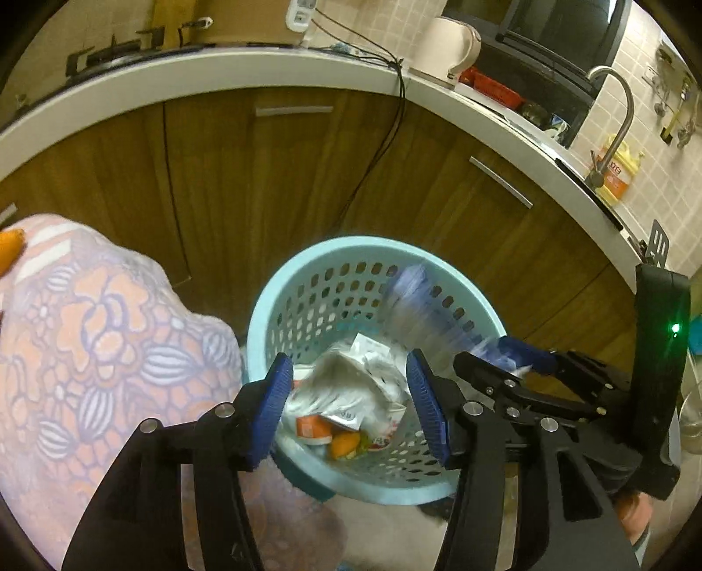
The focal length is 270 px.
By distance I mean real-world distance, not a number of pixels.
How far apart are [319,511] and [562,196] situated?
0.508 m

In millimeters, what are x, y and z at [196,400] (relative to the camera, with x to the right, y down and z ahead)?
(-81, 58, 117)

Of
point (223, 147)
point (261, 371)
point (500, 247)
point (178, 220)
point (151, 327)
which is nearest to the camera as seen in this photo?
point (151, 327)

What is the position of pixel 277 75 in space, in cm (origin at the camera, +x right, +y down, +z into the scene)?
(-9.8, -28.7, 26.6)

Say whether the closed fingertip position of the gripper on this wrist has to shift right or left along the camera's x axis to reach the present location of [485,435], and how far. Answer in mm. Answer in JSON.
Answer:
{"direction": "right", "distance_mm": 39}

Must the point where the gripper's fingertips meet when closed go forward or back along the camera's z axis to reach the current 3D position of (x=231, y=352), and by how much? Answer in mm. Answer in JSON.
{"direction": "forward", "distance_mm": 37}

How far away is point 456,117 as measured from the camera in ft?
1.273

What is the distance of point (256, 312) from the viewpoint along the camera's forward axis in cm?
20.8

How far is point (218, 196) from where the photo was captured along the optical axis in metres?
0.375

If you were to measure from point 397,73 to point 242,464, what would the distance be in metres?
0.565

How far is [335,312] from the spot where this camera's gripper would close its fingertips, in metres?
0.235

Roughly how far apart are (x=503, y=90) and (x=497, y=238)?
0.695 m

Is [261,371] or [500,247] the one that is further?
[500,247]

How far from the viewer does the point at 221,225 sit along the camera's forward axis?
42.5cm

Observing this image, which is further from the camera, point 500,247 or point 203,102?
point 500,247

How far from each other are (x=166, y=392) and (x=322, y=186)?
19.84 inches

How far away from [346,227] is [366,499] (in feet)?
2.164

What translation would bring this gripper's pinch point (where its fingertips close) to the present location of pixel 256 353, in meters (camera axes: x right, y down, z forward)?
(-0.070, 0.012, 0.057)

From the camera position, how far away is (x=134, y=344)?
0.383ft

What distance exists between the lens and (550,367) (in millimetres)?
156

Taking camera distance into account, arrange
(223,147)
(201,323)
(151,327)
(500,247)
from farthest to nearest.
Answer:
(500,247)
(223,147)
(201,323)
(151,327)

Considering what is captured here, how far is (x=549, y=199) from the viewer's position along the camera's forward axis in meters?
0.341

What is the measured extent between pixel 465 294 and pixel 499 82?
0.968 metres

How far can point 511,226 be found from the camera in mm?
421

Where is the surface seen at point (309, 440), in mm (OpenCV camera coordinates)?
(-59, 211, 336)

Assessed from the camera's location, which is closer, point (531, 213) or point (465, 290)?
point (465, 290)

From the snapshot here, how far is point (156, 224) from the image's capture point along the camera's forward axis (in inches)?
12.60
